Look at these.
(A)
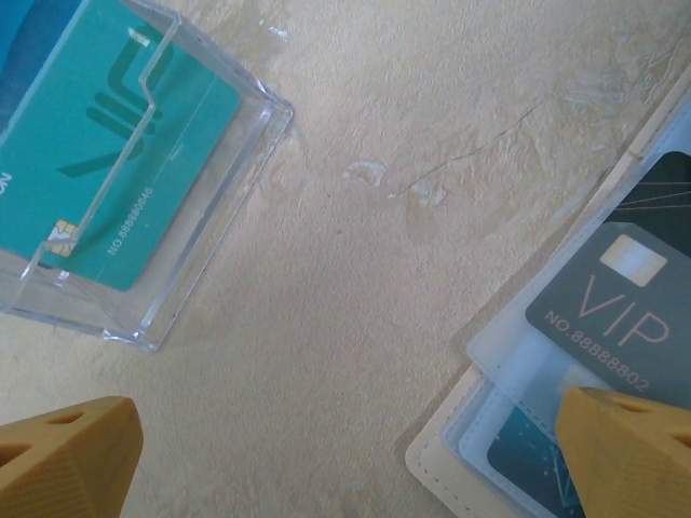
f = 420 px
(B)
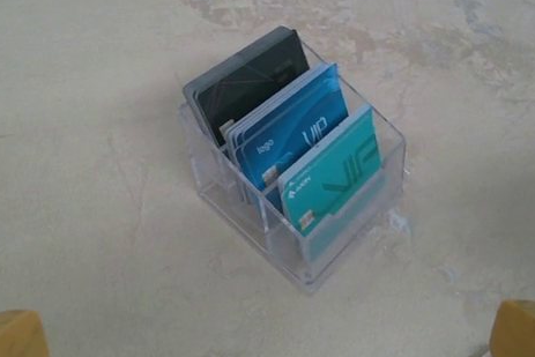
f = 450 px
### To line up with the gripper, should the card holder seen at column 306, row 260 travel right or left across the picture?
left

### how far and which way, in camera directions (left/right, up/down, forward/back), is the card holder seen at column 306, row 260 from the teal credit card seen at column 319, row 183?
left 0.3 in, down 1.7 in, back 0.4 in

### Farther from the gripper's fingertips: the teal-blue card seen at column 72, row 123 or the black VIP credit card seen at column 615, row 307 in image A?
the teal-blue card

